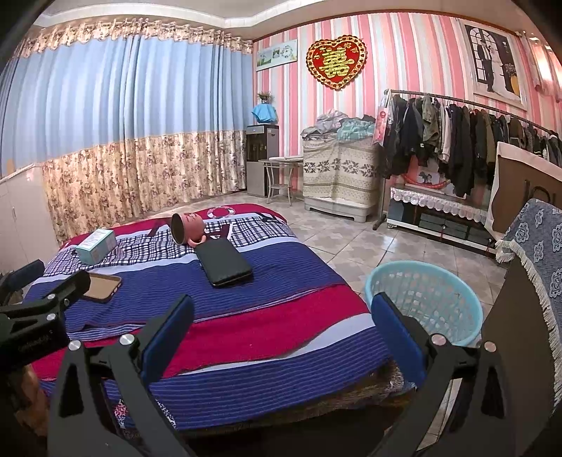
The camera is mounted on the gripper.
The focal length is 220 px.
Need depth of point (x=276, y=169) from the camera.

290cm

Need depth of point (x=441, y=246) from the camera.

155cm

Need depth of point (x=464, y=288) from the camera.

32cm

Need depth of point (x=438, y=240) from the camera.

165cm

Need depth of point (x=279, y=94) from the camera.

269cm

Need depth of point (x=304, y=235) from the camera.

181cm

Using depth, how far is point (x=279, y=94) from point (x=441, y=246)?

281cm

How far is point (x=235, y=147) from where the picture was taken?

297cm

